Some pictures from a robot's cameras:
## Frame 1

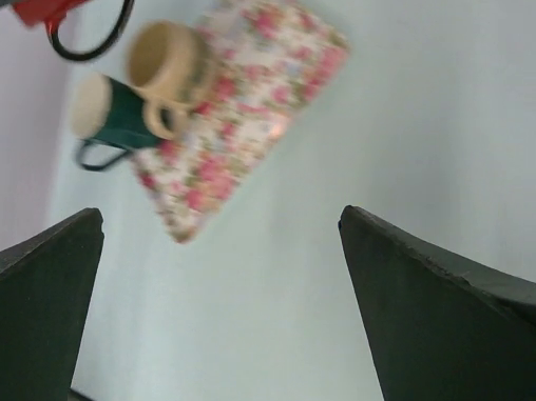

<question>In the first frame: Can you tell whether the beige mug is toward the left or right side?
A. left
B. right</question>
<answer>A.</answer>
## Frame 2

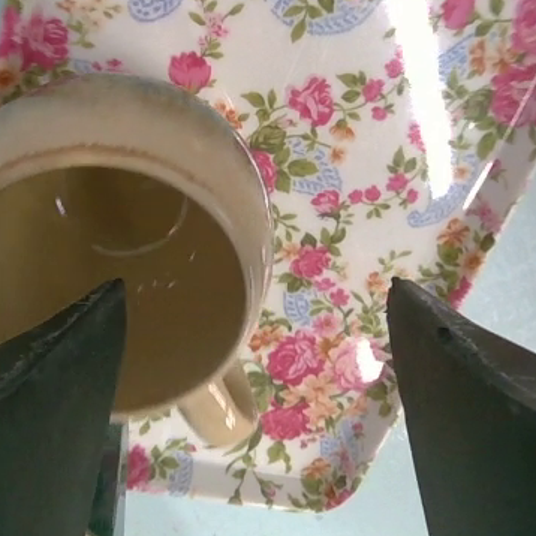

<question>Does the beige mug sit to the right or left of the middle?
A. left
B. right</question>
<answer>A.</answer>
